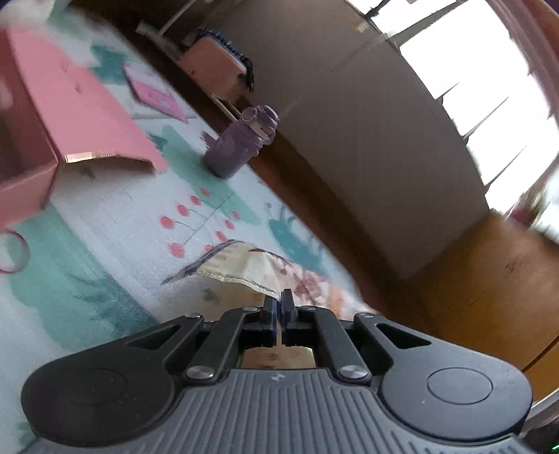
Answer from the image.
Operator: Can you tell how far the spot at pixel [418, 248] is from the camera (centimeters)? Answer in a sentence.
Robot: From the viewpoint of this photo, the spot at pixel [418, 248] is 168.9 cm away.
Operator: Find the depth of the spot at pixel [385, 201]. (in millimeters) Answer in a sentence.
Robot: In this image, the depth of the spot at pixel [385, 201] is roughly 1587 mm.
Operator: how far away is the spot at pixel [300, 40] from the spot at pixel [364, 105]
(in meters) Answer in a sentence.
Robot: Measured point to point, the spot at pixel [364, 105] and the spot at pixel [300, 40] are 0.539 m apart.
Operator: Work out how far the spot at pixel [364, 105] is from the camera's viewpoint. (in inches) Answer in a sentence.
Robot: The estimated depth of the spot at pixel [364, 105] from the camera is 53.5 in.
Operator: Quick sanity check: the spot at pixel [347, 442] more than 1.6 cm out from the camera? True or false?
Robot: true
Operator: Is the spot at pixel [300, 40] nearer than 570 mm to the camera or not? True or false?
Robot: false
